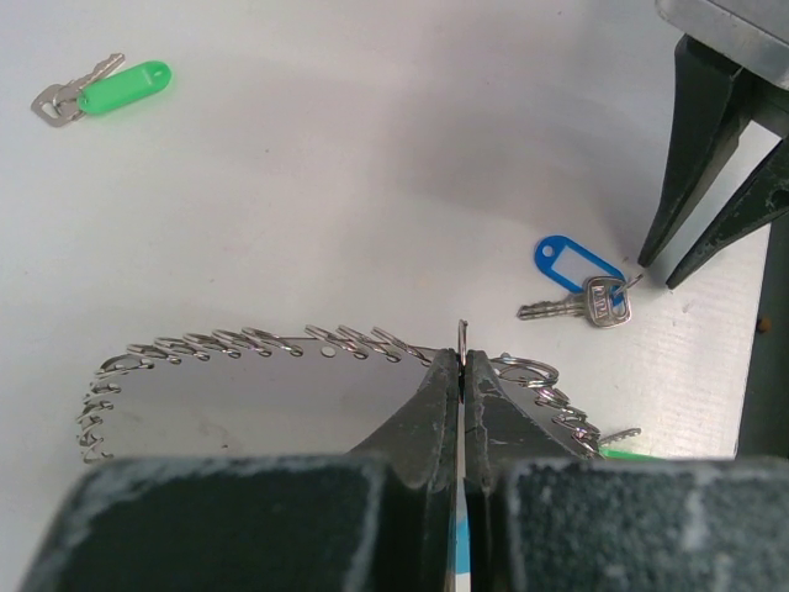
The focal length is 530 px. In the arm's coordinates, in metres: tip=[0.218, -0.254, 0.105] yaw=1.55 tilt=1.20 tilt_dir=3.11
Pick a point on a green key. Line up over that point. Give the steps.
Green key: pixel (141, 80)
Going straight down, the gripper lands at: (460, 404)
Gap right in the picture ≈ -0.170 m
Gap up in the picture ≈ 0.169 m
Picture right, in the arm's axes = (cos(yaw), sin(yaw)) = (cos(1.55), sin(1.55)) = (0.021, 1.000)
Picture up, in the arm's axes = (-sin(yaw), cos(yaw)) = (-1.000, 0.021)
Move = gap right * picture right + gap up * picture up = -0.170 * (0.021, 1.000) + 0.169 * (-1.000, 0.021) = (-0.173, -0.166) m
Target = tip + move = (0.218, -0.254) + (-0.173, -0.166) = (0.045, -0.420) m
Distance to move = sqrt((-0.173)^2 + (-0.166)^2) = 0.240 m
Lined up already (within 0.02 m)? 0.240 >= 0.02, so no
